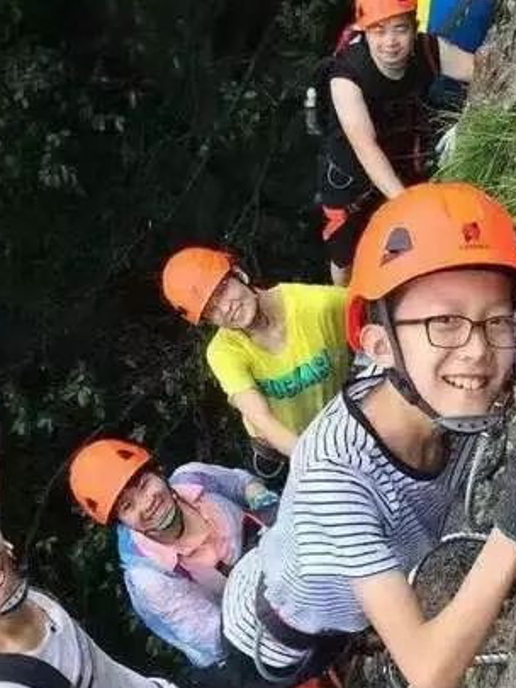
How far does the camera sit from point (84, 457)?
4627mm

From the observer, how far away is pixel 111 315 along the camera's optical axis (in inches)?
339

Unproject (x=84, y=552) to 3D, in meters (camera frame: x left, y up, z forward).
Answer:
(1.13, -1.38, 7.67)

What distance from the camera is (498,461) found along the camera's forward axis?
3.42 metres

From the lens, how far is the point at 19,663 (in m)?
3.37

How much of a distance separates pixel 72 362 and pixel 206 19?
280cm

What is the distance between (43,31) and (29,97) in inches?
24.8

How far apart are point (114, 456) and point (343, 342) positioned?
1.03 meters

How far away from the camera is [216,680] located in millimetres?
4461

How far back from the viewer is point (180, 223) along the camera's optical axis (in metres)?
8.83

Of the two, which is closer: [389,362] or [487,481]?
[389,362]

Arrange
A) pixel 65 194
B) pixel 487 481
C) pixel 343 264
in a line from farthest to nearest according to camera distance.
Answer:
pixel 65 194
pixel 343 264
pixel 487 481

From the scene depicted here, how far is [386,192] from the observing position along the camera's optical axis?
5.39 meters

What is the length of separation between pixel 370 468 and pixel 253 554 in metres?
1.09

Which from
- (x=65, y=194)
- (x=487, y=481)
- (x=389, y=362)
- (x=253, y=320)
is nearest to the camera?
(x=389, y=362)

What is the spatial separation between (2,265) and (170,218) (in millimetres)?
1250

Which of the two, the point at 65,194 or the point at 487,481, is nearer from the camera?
the point at 487,481

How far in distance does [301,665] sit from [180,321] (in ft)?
17.4

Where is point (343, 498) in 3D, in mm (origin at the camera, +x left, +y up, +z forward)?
(-203, -364, 2695)

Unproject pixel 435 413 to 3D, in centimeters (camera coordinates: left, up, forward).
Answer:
(-40, -16, 254)

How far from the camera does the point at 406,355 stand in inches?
103

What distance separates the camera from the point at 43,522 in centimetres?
832
